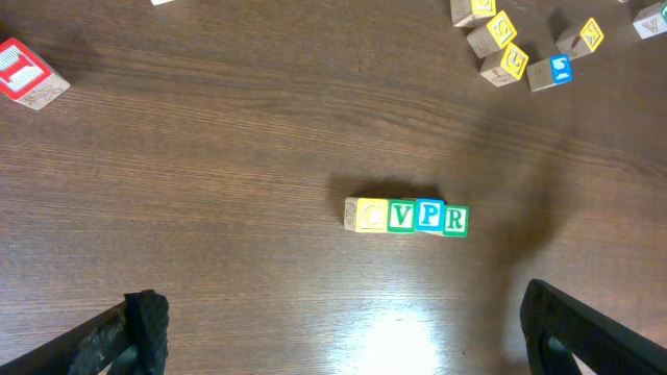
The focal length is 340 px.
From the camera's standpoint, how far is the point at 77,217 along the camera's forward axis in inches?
9.94

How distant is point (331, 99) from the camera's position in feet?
1.050

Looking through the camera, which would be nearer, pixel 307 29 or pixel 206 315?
pixel 206 315

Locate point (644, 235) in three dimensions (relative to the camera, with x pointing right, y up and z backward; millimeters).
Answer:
(447, -69, -481)

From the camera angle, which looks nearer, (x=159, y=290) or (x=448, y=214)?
(x=159, y=290)

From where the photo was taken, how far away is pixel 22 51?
0.711 ft

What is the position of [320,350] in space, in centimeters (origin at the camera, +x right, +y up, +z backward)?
(-1.3, -15.3, -31.8)

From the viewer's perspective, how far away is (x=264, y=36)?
0.298 meters

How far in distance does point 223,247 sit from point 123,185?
0.299 feet

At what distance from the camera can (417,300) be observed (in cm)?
35.4

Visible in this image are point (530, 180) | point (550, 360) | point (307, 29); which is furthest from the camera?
point (530, 180)

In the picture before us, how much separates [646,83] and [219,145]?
0.591m

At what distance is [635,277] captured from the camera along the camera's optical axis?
1.557ft

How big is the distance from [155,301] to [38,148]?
9.23 inches

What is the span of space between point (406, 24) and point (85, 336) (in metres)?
0.365

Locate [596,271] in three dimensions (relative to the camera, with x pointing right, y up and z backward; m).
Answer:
(0.351, -0.111, -0.447)

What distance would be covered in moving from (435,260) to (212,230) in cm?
22.8

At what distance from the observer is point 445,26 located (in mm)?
364

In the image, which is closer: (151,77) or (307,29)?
(151,77)

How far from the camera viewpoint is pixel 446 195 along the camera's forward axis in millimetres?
365

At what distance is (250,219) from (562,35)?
43.4 centimetres

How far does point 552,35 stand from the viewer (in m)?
0.418

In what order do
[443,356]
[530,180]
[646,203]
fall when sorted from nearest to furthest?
[443,356] → [530,180] → [646,203]
